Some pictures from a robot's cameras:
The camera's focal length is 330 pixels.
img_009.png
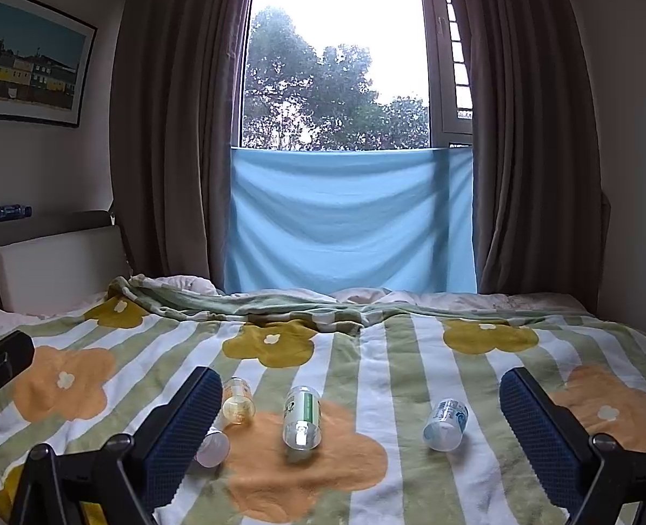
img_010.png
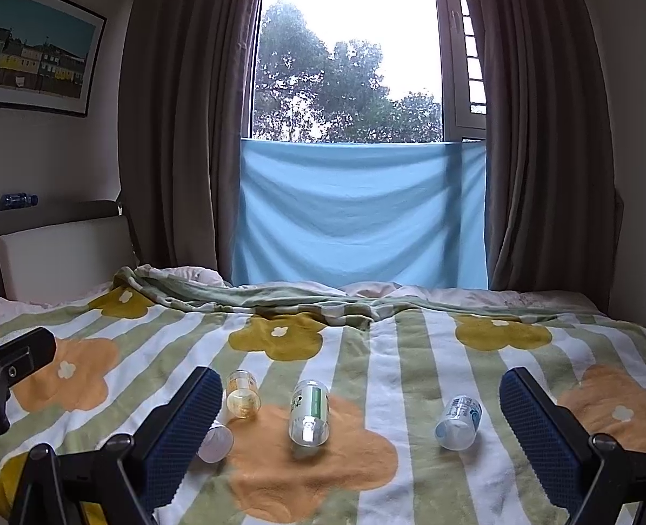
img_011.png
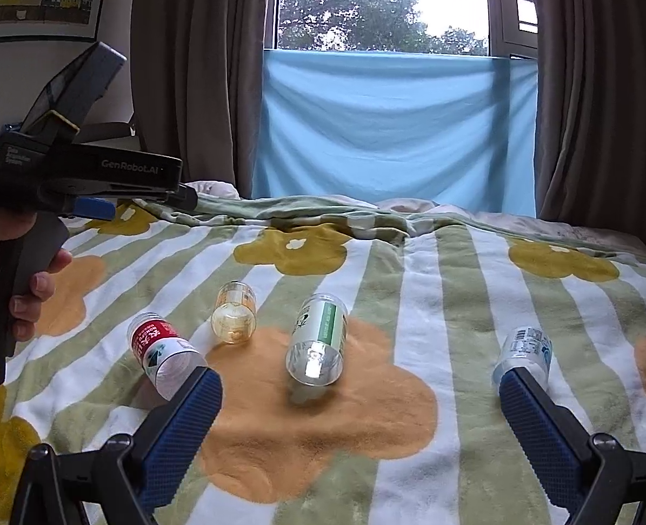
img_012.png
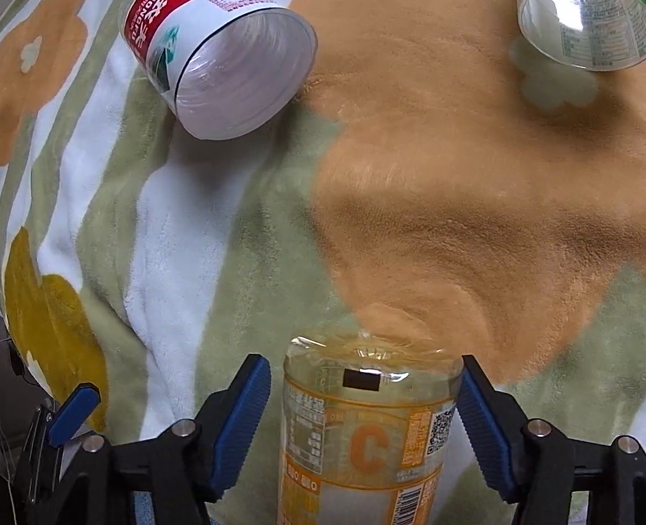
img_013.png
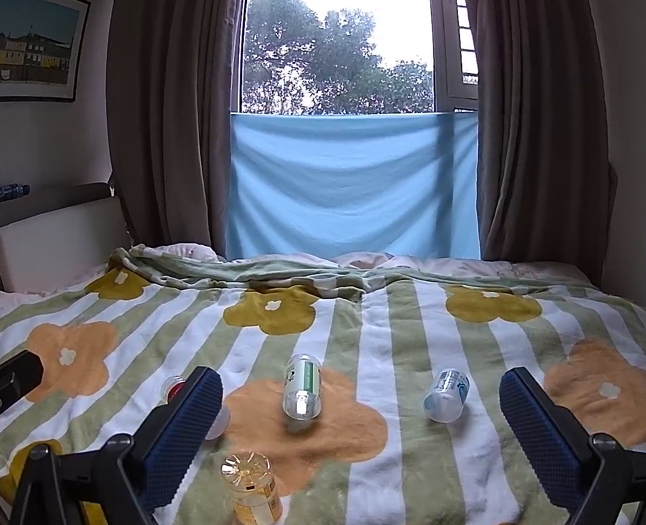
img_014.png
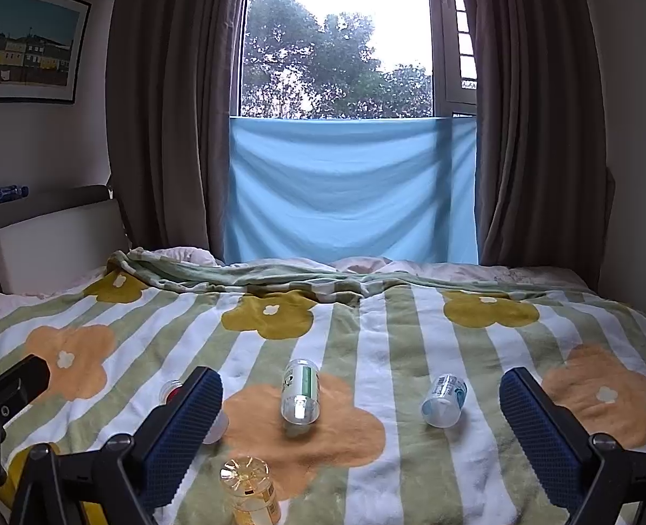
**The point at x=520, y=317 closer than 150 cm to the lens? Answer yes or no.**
yes

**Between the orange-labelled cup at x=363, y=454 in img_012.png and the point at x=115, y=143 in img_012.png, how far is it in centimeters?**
~23.0 cm

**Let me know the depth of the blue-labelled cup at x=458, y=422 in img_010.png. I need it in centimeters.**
~40.8 cm

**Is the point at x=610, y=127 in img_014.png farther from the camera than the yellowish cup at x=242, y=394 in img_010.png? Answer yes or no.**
yes

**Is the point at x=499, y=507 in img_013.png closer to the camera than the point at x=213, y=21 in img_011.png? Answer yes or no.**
yes

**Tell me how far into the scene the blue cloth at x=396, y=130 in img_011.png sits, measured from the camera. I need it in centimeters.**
~114.1 cm

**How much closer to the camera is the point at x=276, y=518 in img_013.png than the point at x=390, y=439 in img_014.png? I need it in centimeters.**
13.5 cm

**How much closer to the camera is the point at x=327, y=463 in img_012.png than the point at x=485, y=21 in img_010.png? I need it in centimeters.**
90.5 cm

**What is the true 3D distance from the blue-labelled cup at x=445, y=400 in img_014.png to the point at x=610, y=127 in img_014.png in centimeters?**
~134.2 cm

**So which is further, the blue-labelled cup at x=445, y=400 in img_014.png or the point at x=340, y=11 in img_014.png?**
the point at x=340, y=11 in img_014.png

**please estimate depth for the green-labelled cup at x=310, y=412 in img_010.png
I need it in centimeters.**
~46.2 cm

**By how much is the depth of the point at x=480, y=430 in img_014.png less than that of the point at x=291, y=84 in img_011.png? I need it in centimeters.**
73.5 cm

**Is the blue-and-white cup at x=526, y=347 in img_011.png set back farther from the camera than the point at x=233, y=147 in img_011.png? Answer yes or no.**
no

